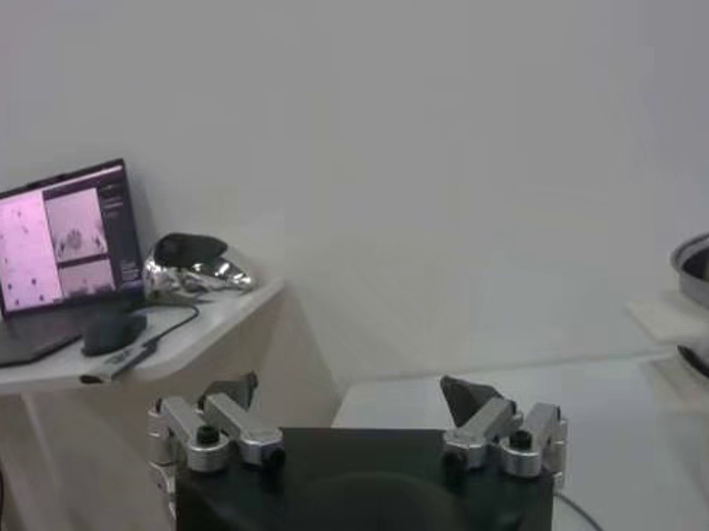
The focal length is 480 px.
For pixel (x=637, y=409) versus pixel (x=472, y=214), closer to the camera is pixel (x=637, y=409).
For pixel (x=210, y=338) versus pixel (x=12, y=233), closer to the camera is pixel (x=210, y=338).
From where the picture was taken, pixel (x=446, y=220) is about 73 cm away.
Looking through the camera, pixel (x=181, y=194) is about 82 cm away.
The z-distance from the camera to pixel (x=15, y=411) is 81 cm.
